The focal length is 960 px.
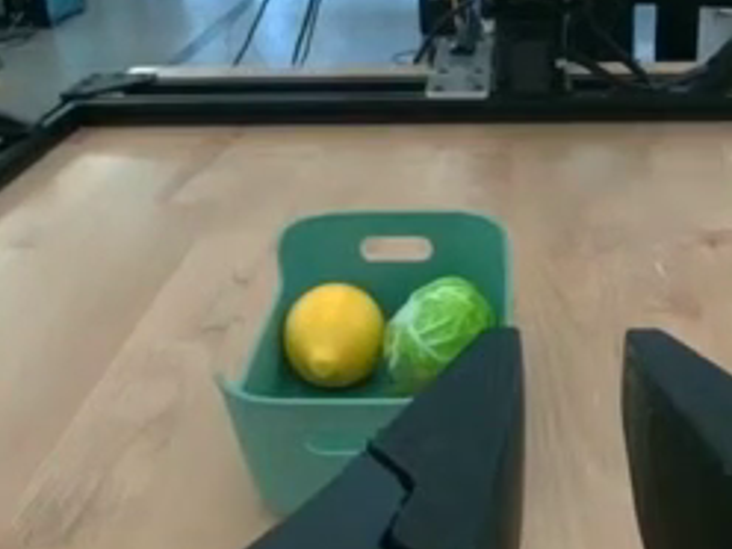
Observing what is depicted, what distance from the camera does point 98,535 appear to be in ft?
1.18

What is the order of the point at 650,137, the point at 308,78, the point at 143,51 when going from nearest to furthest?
the point at 650,137, the point at 308,78, the point at 143,51

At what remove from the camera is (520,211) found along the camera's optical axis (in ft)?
1.92

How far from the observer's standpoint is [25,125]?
72.7 centimetres

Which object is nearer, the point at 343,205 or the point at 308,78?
the point at 343,205

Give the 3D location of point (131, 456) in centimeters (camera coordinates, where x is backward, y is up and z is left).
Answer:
(-40.1, -7.2, 9.2)

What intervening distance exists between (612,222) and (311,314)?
0.24 metres

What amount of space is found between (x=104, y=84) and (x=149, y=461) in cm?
51.0

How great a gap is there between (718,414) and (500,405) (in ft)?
0.06

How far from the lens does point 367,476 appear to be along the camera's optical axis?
7.3cm

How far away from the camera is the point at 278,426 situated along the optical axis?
1.086ft

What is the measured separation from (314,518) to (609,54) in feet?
2.53

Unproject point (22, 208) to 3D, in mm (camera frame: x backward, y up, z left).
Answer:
(-643, 44, 217)

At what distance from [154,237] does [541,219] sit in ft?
0.76

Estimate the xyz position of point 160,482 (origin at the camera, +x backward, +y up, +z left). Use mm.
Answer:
(-384, -79, 77)

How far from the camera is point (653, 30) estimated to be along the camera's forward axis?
1130mm

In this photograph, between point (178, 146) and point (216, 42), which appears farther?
point (216, 42)

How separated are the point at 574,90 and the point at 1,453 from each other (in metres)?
0.52

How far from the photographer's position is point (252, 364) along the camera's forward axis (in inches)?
15.07

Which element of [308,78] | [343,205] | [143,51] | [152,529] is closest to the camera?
[152,529]

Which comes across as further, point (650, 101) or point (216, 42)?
point (216, 42)

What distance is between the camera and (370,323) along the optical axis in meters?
0.40

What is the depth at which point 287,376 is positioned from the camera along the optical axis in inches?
16.03
